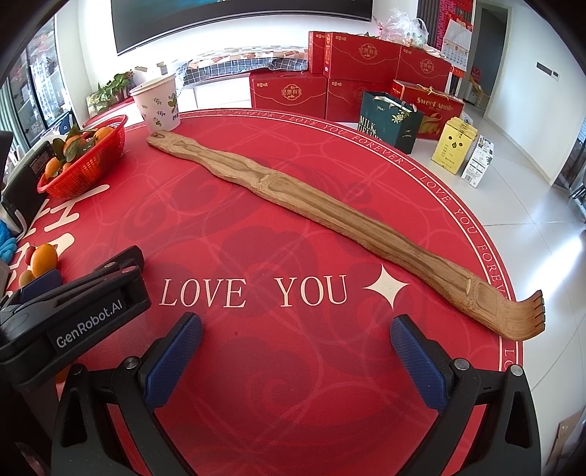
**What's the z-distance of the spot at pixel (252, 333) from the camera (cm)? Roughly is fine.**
roughly 11 centimetres

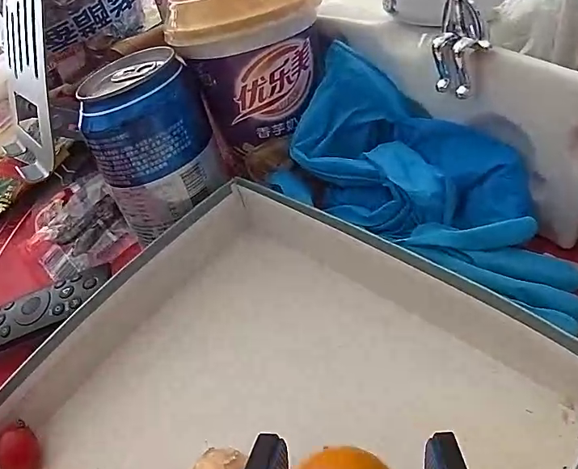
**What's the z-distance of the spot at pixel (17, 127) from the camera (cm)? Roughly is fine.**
roughly 36 centimetres

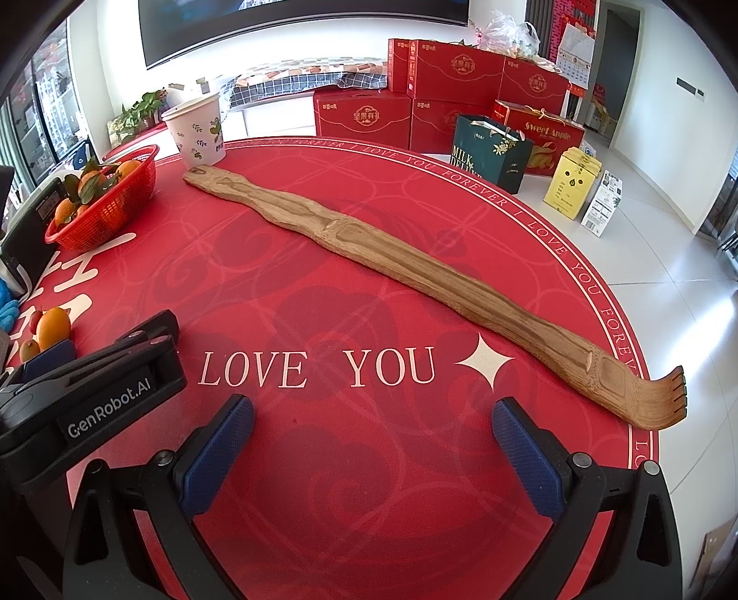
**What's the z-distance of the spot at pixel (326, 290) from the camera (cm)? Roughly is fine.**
roughly 15 centimetres

